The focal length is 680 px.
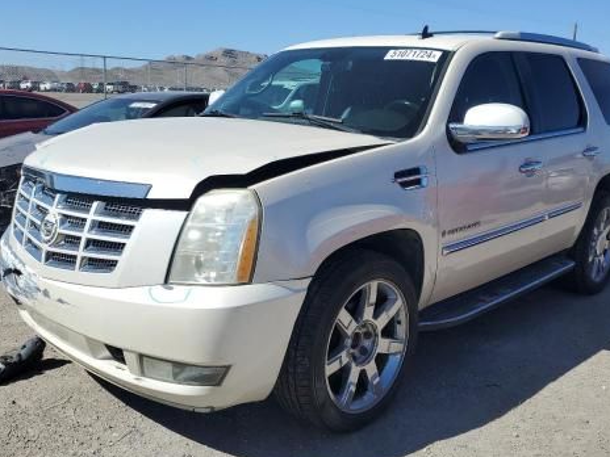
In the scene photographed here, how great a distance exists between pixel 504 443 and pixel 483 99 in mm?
2022

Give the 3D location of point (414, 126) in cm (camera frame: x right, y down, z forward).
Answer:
(59, -55, 366)

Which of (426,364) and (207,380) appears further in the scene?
(426,364)

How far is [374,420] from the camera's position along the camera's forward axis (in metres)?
3.43

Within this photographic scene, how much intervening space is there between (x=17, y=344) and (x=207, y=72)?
24232 millimetres

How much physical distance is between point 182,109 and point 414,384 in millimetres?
5483

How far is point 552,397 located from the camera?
384cm

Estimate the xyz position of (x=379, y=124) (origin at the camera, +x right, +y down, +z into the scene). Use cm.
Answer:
(41, -58, 377)

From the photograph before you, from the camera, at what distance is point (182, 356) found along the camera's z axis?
2753 millimetres

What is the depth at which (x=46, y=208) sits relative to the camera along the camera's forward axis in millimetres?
3203

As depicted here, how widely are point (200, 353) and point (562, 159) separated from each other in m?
3.13

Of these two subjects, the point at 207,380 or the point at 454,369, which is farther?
the point at 454,369

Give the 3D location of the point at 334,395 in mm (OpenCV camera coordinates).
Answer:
(143, 810, 3282)

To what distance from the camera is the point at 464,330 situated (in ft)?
15.9

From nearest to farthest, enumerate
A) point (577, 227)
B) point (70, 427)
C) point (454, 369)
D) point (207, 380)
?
point (207, 380) < point (70, 427) < point (454, 369) < point (577, 227)

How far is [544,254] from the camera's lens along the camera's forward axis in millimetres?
4925

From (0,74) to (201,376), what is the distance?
18406 millimetres

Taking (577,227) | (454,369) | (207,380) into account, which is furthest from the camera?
(577,227)

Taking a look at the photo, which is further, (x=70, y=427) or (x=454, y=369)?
(x=454, y=369)

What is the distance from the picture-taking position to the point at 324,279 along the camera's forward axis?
306cm

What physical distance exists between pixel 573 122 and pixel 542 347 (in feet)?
5.58

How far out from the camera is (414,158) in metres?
3.47

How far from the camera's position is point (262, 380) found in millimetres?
2889
